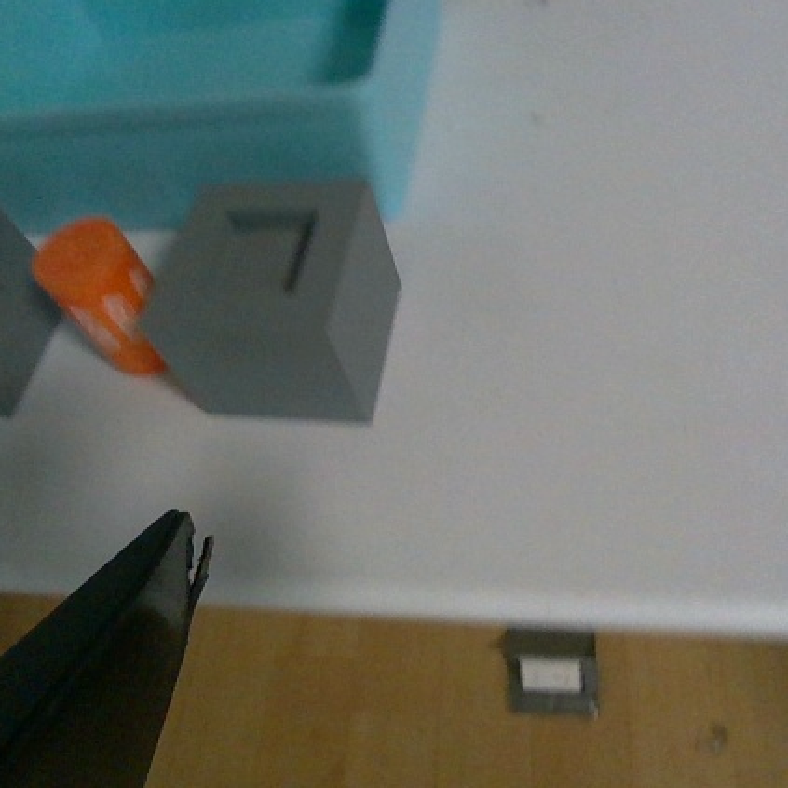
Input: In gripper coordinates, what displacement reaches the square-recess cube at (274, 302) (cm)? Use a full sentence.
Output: It's 6.4 cm left, 7.3 cm down and 21.2 cm forward in the gripper's frame.
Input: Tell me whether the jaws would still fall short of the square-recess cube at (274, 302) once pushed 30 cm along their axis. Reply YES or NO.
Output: NO
